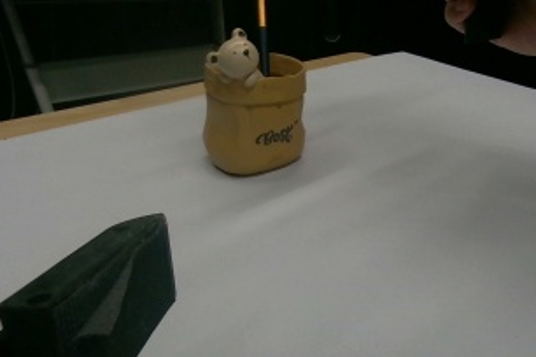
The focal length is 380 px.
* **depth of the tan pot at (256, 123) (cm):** 28.2
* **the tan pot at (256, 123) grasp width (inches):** 2.9
